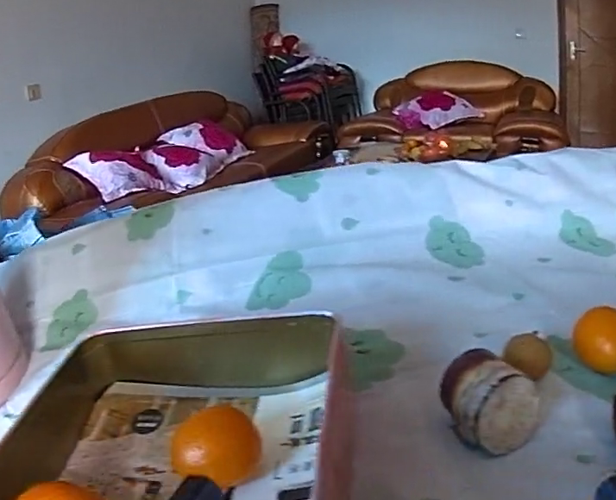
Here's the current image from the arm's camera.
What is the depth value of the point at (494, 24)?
About 3.80m
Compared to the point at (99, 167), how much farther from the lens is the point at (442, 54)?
About 1.67m
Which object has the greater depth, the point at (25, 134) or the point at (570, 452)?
The point at (25, 134)
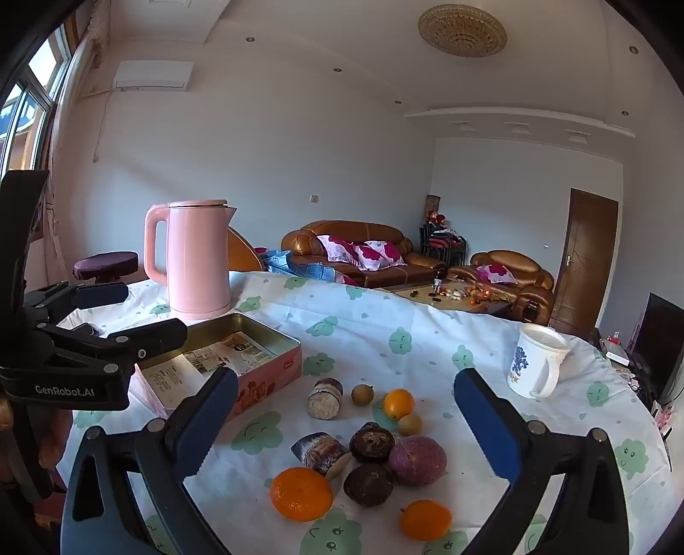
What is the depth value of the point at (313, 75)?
About 2.37m
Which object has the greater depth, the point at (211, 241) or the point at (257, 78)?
The point at (257, 78)
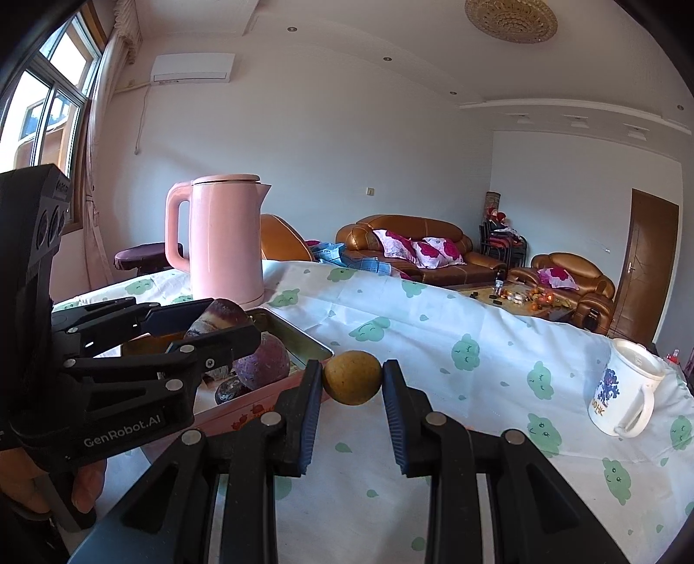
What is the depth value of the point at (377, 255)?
About 2.37m
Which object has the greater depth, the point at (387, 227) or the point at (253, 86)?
The point at (387, 227)
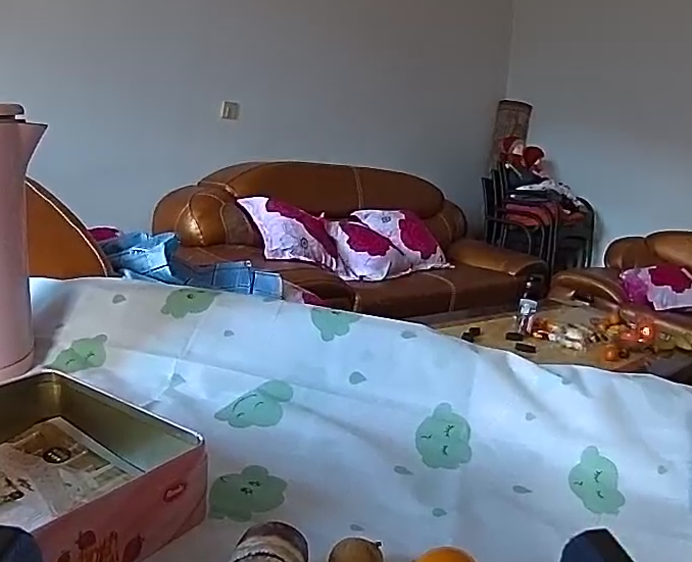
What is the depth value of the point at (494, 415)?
About 0.47m
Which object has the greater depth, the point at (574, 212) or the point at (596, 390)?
The point at (574, 212)
